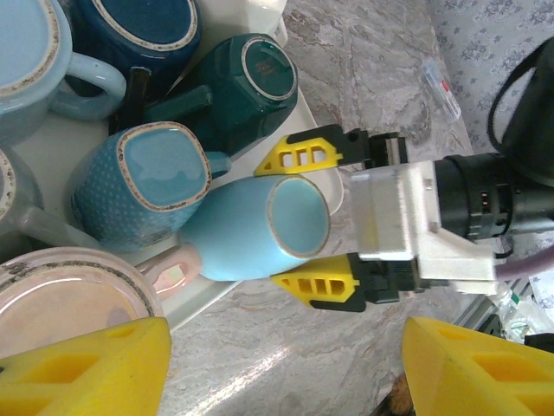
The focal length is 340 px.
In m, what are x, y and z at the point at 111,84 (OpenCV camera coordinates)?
(-0.109, -0.079, 0.215)

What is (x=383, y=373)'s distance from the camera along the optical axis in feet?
1.377

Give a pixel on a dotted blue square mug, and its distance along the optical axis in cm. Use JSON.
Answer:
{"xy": [151, 186], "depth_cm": 18.3}

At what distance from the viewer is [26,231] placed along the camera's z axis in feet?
0.527

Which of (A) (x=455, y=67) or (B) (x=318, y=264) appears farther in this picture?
(A) (x=455, y=67)

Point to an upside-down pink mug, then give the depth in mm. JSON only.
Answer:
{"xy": [61, 299], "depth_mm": 137}

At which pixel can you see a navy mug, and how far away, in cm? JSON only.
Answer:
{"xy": [138, 30], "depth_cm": 21.3}

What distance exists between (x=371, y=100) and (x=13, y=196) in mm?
469

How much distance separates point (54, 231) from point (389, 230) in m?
0.169

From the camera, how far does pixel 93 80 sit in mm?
208

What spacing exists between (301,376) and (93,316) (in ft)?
0.850

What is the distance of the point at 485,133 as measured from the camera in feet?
2.473

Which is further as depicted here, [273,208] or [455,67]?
[455,67]

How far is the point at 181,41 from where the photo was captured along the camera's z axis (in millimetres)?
230

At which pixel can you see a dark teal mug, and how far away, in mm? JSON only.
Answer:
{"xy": [251, 87], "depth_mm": 226}

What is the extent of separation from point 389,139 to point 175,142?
128 millimetres

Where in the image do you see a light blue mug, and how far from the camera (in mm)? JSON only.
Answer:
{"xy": [247, 234], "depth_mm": 222}

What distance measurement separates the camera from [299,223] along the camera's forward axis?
0.230 meters

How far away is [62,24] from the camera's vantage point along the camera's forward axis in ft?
0.617

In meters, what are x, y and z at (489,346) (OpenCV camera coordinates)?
(0.044, 0.029, 0.071)

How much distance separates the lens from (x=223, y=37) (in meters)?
0.268

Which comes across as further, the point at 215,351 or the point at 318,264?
the point at 215,351
